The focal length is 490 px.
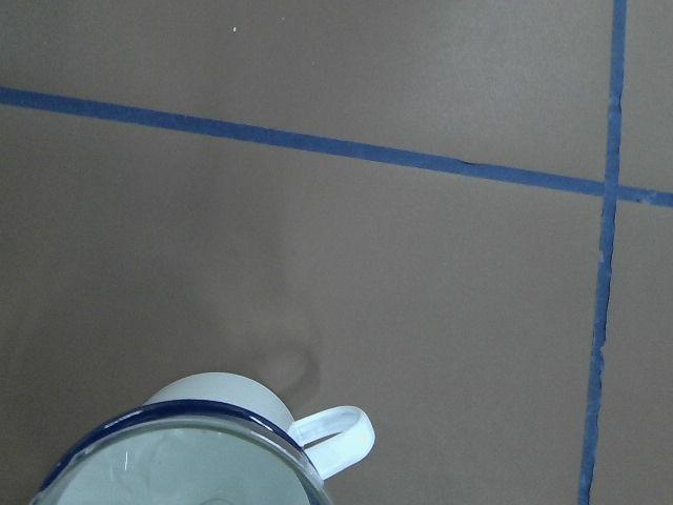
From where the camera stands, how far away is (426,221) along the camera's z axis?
0.283 metres

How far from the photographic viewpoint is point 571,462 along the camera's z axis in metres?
0.288

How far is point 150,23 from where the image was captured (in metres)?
0.268

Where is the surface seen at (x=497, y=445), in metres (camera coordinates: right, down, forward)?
(0.093, 0.110, 0.283)

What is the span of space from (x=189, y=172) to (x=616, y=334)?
0.268 metres

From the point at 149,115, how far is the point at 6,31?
0.284ft

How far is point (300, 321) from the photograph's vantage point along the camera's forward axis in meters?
0.271

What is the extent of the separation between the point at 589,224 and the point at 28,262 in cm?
31.7

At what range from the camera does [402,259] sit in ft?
0.919

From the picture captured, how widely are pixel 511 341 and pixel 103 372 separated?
0.228 meters

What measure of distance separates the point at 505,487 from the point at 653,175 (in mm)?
210

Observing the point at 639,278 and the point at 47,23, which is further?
the point at 639,278

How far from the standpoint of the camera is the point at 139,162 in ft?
0.868

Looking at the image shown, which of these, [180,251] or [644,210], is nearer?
[180,251]

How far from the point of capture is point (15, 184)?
0.256 metres

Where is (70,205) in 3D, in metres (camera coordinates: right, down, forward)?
(-0.141, -0.026, 0.259)

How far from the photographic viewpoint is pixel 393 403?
0.276 metres

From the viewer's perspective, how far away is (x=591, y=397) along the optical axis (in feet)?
0.957

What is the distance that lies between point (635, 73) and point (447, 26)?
0.123 m

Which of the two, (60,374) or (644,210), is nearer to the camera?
(60,374)

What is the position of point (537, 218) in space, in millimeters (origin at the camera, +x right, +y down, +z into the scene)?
(119, -22, 291)
